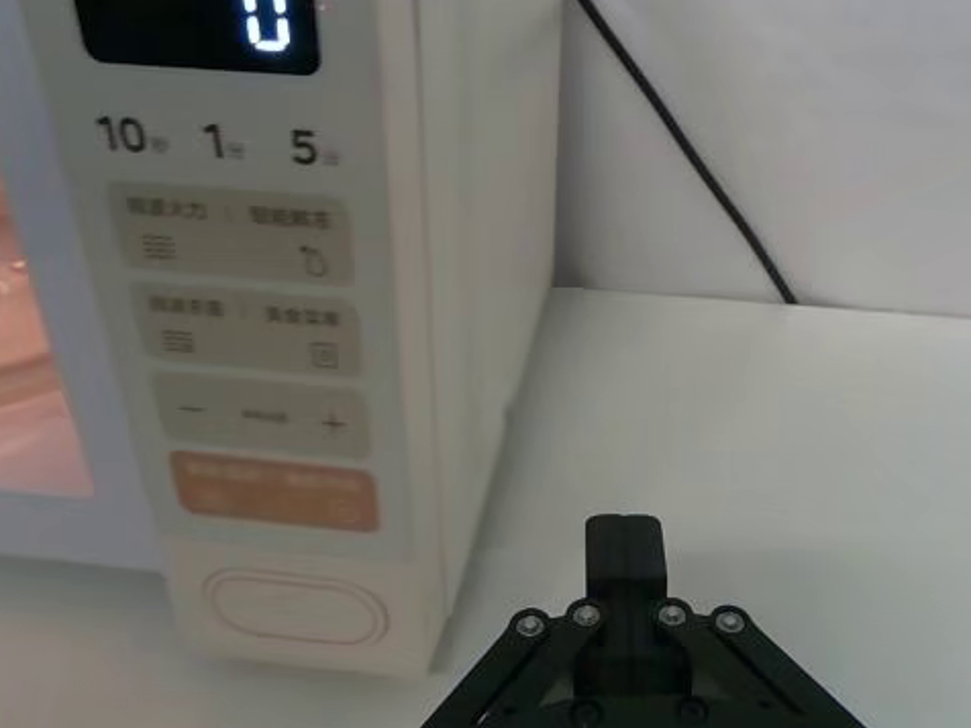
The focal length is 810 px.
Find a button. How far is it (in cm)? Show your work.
Position in the image: (288, 606)
Edge pixels: (207, 596), (387, 619)
Apparent span = √((387 − 207)² + (619 − 596)²) = 181 px
True span ≈ 5.7 cm
Depth = focal length × true span / apparent span = 810 × 5.7 / 181 = 25.5 cm
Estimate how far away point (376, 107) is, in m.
0.172
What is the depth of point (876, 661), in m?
0.284
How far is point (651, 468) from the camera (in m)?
0.374
